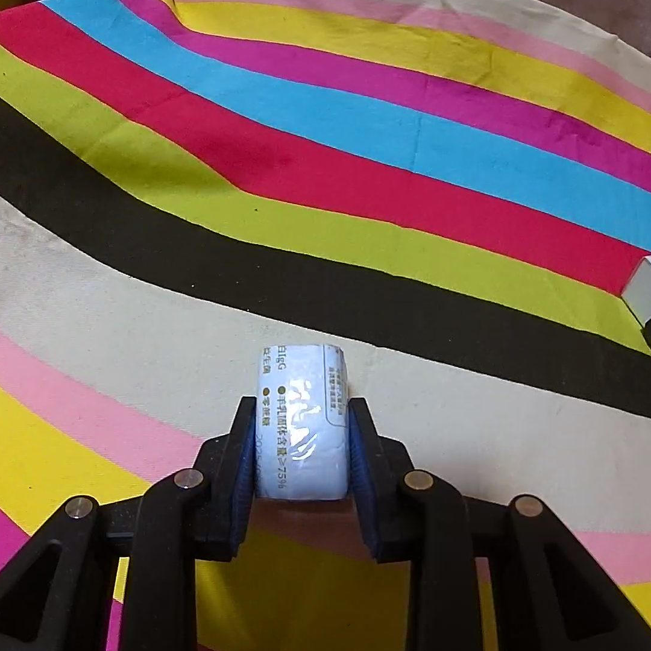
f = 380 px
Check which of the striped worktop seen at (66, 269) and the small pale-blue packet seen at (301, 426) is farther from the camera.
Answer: The striped worktop.
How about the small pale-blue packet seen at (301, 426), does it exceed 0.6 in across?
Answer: Yes.
